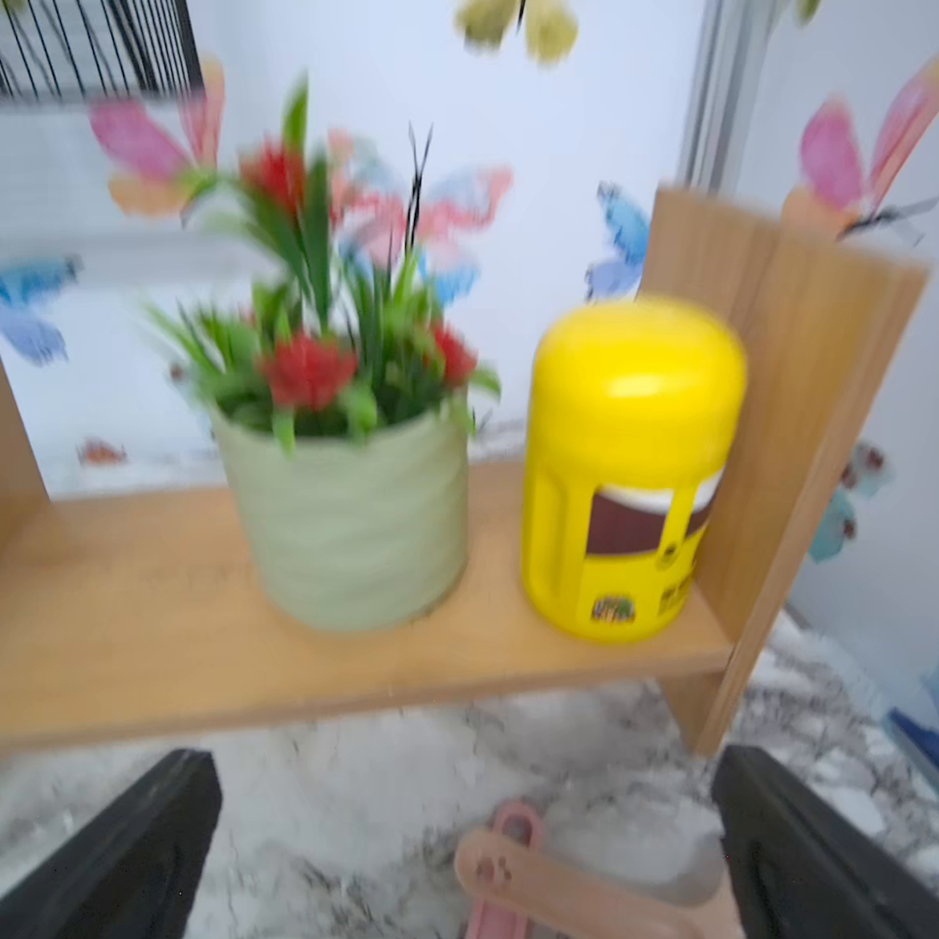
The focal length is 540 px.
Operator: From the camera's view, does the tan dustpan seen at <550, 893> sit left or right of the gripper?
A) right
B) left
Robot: A
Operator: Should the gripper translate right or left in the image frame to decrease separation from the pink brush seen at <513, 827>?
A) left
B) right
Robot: B
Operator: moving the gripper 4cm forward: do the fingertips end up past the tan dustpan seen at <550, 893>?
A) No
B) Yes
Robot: A
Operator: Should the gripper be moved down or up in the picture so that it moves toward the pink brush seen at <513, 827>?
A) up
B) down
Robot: B
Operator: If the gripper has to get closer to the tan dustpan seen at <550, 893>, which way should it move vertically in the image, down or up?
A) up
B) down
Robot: B
